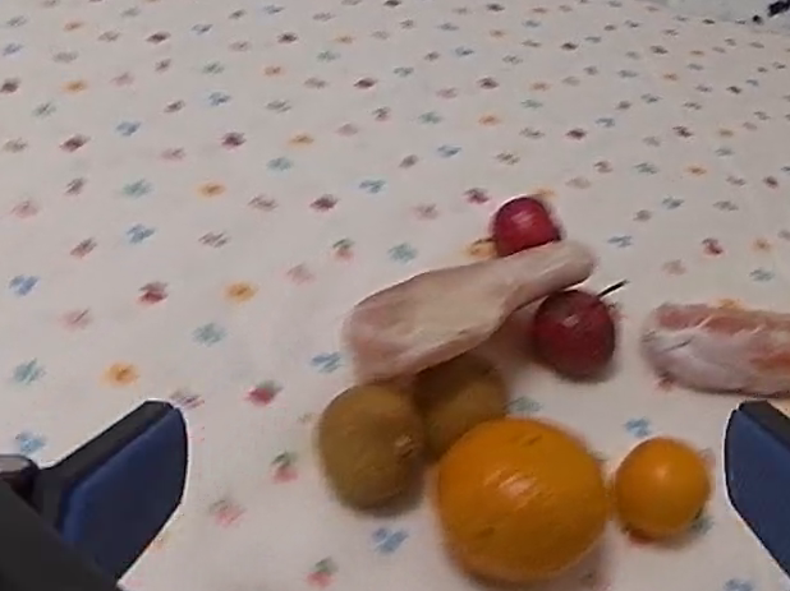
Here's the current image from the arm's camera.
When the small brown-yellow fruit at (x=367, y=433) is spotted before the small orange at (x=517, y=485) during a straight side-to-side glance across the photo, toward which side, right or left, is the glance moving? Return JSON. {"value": "right"}
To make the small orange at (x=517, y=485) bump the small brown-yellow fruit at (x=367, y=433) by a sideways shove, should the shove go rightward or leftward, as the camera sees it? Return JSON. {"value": "leftward"}
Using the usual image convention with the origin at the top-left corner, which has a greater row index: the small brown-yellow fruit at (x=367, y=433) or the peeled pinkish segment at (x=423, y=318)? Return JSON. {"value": "the small brown-yellow fruit"}
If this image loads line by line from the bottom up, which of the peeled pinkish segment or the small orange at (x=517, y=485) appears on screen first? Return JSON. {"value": "the small orange"}
